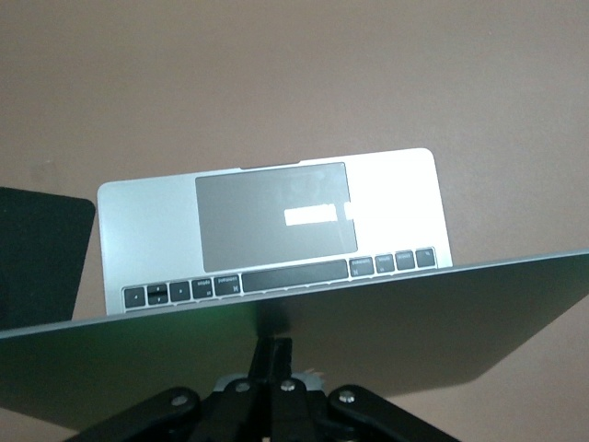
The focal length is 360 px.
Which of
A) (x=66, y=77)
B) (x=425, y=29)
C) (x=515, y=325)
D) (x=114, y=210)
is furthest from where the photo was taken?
(x=425, y=29)

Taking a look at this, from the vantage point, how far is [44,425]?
288 millimetres

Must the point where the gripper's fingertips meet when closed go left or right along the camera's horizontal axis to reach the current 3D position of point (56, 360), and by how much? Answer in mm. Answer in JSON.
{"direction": "left", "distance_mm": 92}

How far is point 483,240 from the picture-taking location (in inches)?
13.06

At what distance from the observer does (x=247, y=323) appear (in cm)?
14.9

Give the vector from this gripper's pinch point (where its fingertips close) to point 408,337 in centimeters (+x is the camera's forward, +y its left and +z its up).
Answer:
(2.8, -7.0, 0.1)

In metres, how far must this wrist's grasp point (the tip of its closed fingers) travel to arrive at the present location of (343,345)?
0.042

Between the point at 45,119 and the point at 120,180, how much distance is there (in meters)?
0.090

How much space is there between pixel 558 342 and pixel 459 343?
0.181 metres

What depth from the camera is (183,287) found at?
0.301 meters

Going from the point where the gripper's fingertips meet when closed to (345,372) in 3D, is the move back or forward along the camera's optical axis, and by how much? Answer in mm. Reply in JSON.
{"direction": "forward", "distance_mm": 62}

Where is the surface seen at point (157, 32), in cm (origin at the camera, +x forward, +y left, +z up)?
(33.9, 13.4, 18.4)

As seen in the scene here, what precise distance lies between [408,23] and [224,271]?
30.3 centimetres

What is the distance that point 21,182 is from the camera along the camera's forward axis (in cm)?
31.2

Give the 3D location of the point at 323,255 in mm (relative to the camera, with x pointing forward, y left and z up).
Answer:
(314, -23, -27)

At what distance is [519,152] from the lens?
34.6cm

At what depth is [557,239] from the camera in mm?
337

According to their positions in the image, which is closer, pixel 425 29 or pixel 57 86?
pixel 57 86

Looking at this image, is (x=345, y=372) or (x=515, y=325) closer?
(x=515, y=325)

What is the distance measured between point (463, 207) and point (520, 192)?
60 mm

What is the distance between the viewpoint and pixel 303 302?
14.2cm

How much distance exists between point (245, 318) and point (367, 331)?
0.214ft

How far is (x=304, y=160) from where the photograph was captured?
331 millimetres

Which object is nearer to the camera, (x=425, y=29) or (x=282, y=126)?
(x=282, y=126)

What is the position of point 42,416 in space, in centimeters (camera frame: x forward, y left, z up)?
(20.5, 14.7, -11.1)

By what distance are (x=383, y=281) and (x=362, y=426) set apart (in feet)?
0.180

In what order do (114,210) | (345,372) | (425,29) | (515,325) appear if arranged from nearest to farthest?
(515,325) < (345,372) < (114,210) < (425,29)
